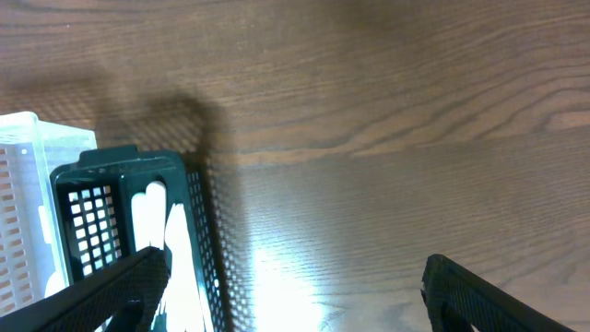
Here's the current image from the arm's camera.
> Which of these is closer to the viewer: pixel (x=286, y=218) or pixel (x=187, y=183)?
pixel (x=187, y=183)
> If I'm looking through this camera, how far away is pixel (x=267, y=102)? Answer in centimetres.
34.8 centimeters
> Give me the range from the camera to pixel (x=121, y=41). Answer in centimetres.
35.1 centimeters
> Pixel (x=129, y=207) — depth? Answer in centimetres.
35.2 centimeters
